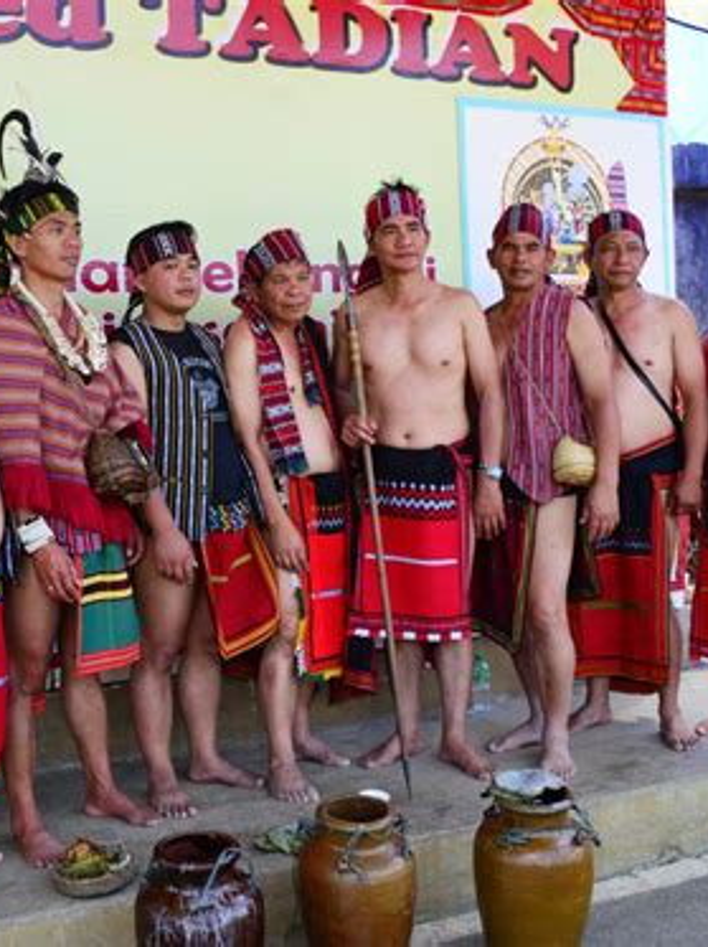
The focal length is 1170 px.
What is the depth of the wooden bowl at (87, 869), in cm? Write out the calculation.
Edges: (51, 870), (136, 870)
Physical size ≈ 23.6 cm
Apparent size = 136 - 51 = 85 px
Distance from the camera = focal length · physical size / apparent size = 1170 · 23.6 / 85 = 324.8 cm
